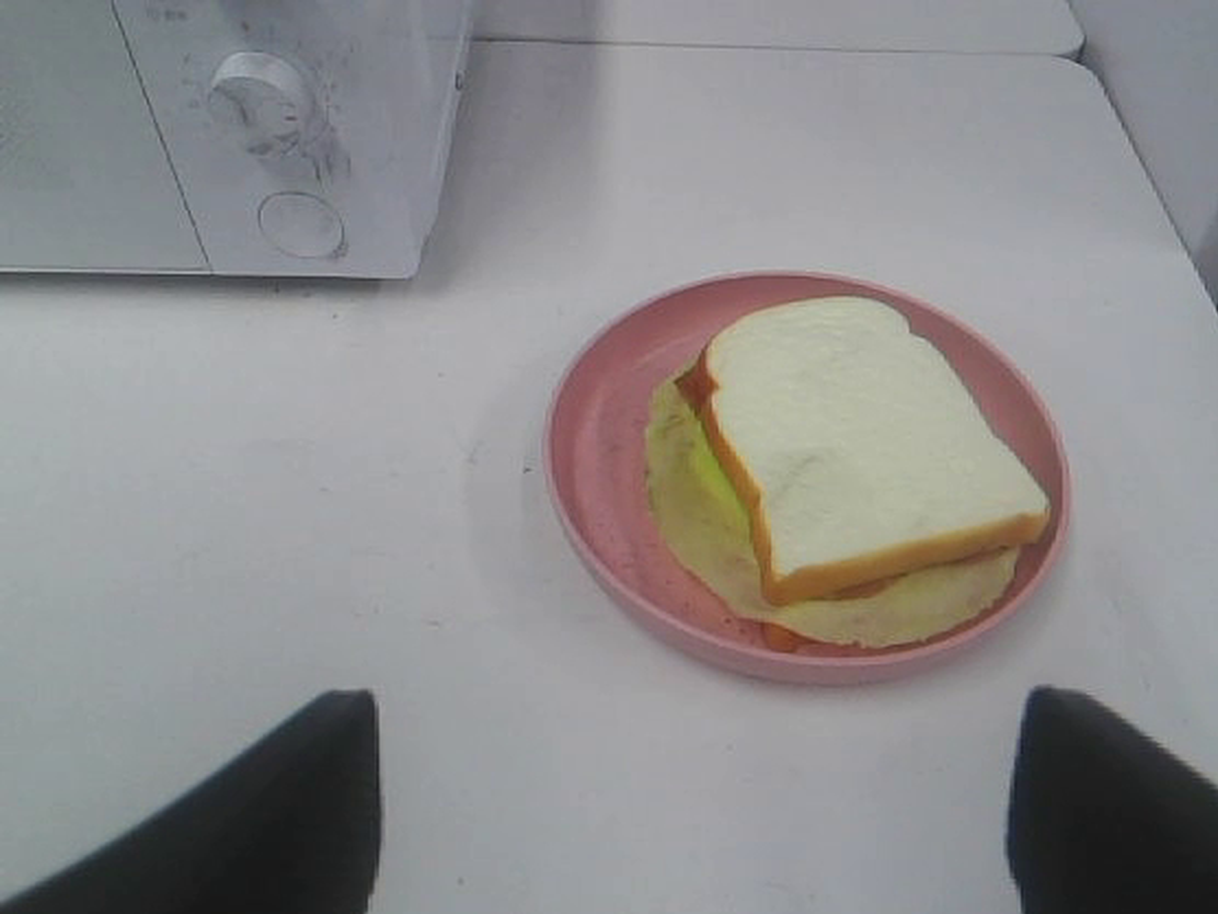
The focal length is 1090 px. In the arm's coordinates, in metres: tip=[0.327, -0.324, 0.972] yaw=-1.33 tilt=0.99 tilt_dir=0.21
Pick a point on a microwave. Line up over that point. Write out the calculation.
Microwave: at (239, 132)
Going straight down, the gripper lands: below the image
Offset right in the image ≈ -0.166 m
Offset up in the image ≈ 0.318 m
Image right, in the arm's axes = (cos(yaw), sin(yaw)) = (cos(-1.33), sin(-1.33)) = (0.238, -0.971)
Image up, in the arm's axes = (-sin(yaw), cos(yaw)) = (0.971, 0.238)
Move = offset right * image right + offset up * image up = -0.166 * (0.238, -0.971) + 0.318 * (0.971, 0.238) = (0.269, 0.237) m
Target = tip + move = (0.327, -0.324) + (0.269, 0.237) = (0.596, -0.087) m
Length of the move = sqrt(0.269^2 + 0.237^2) = 0.359 m
Already lined up (within 0.02 m)? 0.359 >= 0.02, so no
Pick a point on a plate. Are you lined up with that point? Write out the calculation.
Plate: at (603, 472)
Going straight down, the gripper lands: below the image
Offset right in the image ≈ -0.023 m
Offset up in the image ≈ 0.224 m
Image right, in the arm's axes = (cos(yaw), sin(yaw)) = (cos(-1.33), sin(-1.33)) = (0.238, -0.971)
Image up, in the arm's axes = (-sin(yaw), cos(yaw)) = (0.971, 0.238)
Move = offset right * image right + offset up * image up = -0.023 * (0.238, -0.971) + 0.224 * (0.971, 0.238) = (0.212, 0.076) m
Target = tip + move = (0.327, -0.324) + (0.212, 0.076) = (0.539, -0.248) m
Length of the move = sqrt(0.212^2 + 0.076^2) = 0.225 m
Lined up (within 0.02 m)? 0.225 >= 0.02, so no
